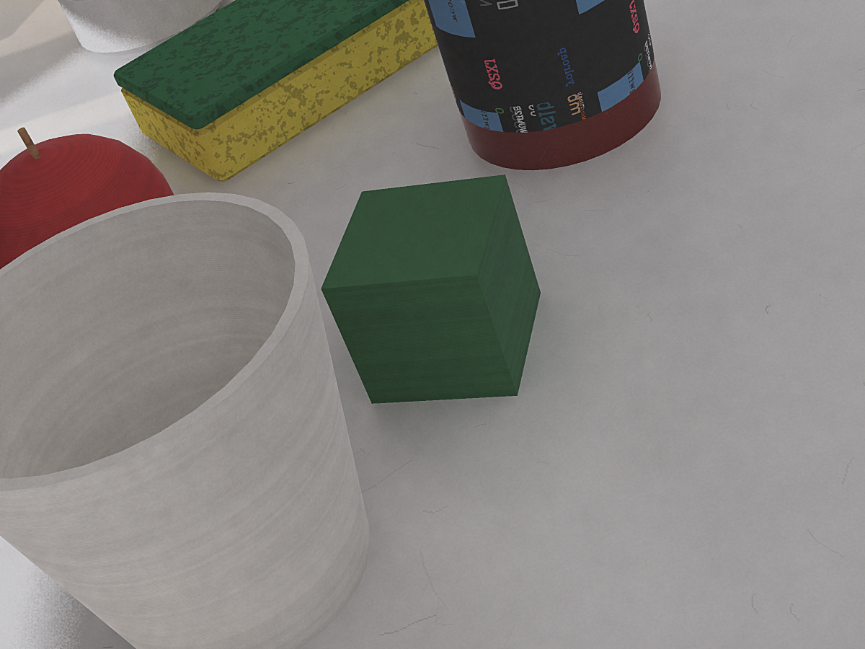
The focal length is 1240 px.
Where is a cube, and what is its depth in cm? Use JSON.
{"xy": [435, 291], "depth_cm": 31.2}
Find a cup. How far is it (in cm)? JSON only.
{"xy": [218, 482], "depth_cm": 24.0}
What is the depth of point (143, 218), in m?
0.295
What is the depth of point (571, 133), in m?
0.399
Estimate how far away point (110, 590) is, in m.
0.256
